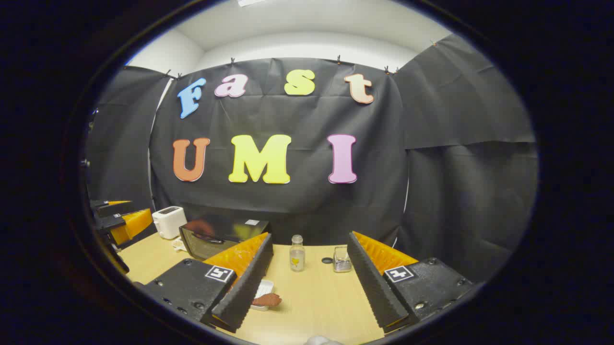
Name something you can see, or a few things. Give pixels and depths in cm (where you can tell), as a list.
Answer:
- wire mesh holder (342, 259)
- oven (218, 235): 44.4 cm
- clear glass bottle (297, 253)
- small white tray (264, 289): 36.4 cm

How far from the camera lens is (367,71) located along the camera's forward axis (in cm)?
80.1

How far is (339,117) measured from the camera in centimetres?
81.8

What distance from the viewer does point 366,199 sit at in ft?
2.71

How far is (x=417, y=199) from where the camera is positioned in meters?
0.72

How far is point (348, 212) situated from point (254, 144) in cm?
69.4

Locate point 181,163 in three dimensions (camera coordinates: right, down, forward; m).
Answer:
(-0.829, -0.102, 0.764)

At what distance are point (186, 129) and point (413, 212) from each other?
152.7 cm

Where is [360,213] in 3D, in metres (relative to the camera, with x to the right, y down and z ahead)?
(0.310, 0.241, 0.830)

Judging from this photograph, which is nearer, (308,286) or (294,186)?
(308,286)

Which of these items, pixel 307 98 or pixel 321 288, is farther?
pixel 307 98

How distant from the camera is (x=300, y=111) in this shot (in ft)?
2.68

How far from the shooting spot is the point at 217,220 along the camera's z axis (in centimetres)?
57.9

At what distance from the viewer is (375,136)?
0.82 metres

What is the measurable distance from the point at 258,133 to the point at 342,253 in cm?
81.0

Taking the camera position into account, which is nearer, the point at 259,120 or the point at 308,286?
the point at 308,286

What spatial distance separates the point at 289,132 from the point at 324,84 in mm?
439

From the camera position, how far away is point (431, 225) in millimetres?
569
